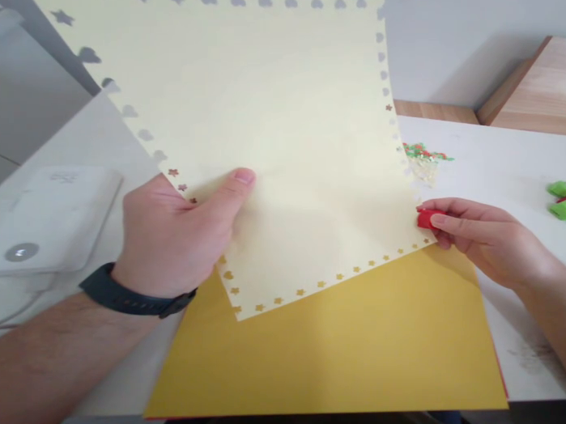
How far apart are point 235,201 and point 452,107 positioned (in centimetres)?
102.6

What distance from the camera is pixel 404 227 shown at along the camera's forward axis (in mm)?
244

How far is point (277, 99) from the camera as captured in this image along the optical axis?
215mm

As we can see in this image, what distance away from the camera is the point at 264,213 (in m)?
0.231

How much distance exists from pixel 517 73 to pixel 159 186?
1.007 m

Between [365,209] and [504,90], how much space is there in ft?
2.930

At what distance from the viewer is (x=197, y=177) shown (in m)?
0.223

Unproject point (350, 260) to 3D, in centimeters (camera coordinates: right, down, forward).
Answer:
(6.3, 6.0, 23.1)

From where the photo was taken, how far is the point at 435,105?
2.708ft

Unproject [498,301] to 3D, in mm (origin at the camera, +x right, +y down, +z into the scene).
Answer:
(235, 135, 232)

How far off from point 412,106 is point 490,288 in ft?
3.045

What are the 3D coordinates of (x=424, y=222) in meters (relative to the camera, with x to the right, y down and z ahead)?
(0.152, 0.016, 0.246)

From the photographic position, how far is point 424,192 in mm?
319

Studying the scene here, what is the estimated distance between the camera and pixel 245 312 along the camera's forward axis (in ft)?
0.724

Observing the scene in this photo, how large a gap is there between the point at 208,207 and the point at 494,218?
0.801 ft

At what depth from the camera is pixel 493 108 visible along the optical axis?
683 mm

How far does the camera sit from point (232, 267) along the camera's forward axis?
0.746 feet

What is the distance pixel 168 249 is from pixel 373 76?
9.63 inches
